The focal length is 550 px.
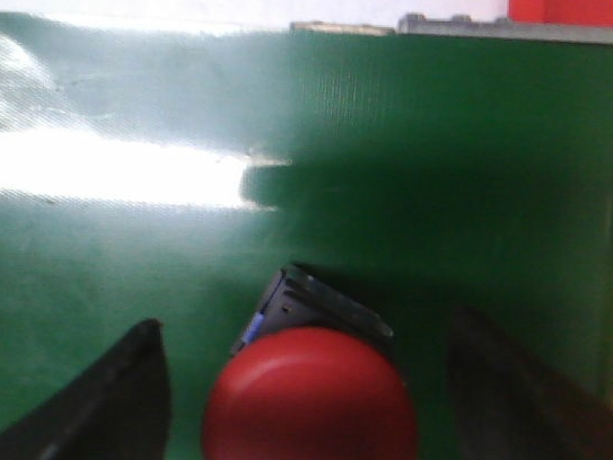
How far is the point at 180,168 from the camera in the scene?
170 mm

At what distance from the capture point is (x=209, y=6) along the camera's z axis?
23.3 centimetres

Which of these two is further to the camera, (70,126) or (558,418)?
(70,126)

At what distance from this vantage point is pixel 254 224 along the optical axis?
17.1 cm

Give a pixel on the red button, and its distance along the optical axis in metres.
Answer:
[312, 422], 0.104 metres

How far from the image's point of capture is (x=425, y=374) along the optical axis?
17.4cm

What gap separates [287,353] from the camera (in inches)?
4.20

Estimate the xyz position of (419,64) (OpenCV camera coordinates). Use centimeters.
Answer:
(3.5, -5.1, 16.9)

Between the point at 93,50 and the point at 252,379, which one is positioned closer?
the point at 252,379

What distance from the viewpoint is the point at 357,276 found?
17.2 centimetres

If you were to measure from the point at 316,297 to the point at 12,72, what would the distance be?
0.12 meters

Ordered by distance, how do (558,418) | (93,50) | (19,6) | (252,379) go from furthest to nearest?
1. (19,6)
2. (93,50)
3. (252,379)
4. (558,418)

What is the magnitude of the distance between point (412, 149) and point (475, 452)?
0.09m

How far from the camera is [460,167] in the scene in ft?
0.56

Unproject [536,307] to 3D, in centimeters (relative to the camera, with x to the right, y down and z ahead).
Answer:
(7.0, 2.3, 17.3)

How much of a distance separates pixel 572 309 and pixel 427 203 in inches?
2.15

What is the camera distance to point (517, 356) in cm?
9.2
